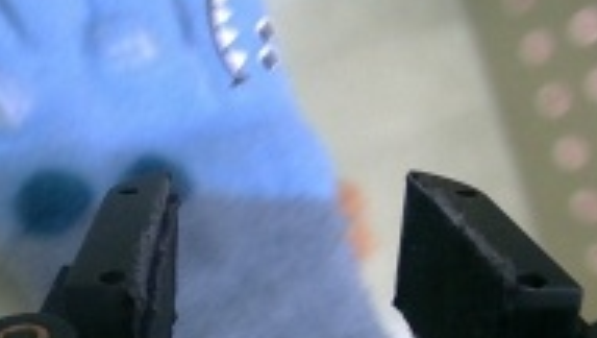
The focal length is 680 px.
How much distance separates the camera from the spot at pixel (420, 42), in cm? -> Approximately 20.2 centimeters.
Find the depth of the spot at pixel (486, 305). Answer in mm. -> Roughly 79 millimeters.
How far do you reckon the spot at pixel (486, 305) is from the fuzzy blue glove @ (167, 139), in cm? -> Roughly 7.7 centimeters.
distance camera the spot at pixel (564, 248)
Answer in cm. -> 20.0 centimeters from the camera.
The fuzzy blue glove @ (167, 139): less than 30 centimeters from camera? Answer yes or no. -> yes
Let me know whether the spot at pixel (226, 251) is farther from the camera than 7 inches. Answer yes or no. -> no
